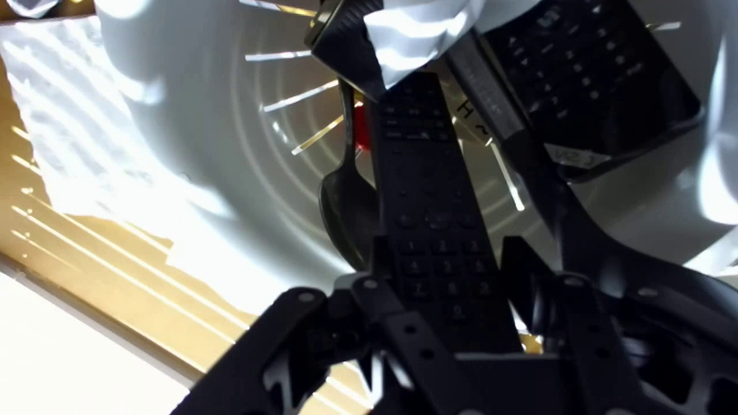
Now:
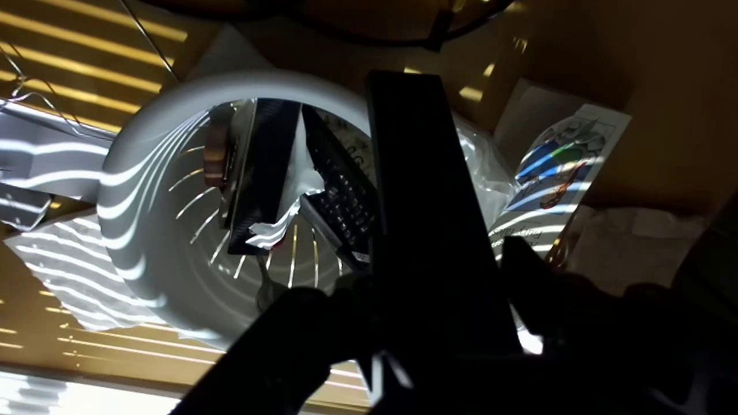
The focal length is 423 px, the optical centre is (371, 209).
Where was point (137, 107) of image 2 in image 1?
out of view
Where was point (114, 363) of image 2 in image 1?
[70, 271]
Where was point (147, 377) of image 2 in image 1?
[104, 309]
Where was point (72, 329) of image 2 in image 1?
[35, 199]
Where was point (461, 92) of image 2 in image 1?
out of view
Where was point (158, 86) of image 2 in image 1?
out of view
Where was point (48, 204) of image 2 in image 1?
out of view
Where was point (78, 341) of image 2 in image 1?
[37, 221]
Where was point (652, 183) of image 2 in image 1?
out of view
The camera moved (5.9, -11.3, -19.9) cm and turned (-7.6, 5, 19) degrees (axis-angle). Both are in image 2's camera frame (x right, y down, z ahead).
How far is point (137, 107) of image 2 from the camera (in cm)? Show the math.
In image 1: out of view, so can't triangulate
Depth by eye ≈ 43.5 cm
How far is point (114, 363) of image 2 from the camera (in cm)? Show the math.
In image 1: (70, 271)
Lens distortion: small
Without the rotation = (70, 271) rotated by (7.6, -5, -19) degrees = (50, 322)
Shift in x = 50 - 114 = -64 px
Pixels from centre = 50 - 371 = -321 px
Depth = (focal length * move right - pixels from centre * move ahead) / shift = (423 * 5.9 - (-321) * (-19.9)) / (-64) = (2495.7 - 6387.9) / (-64) = -3892.2 / (-64) = 60.8 cm
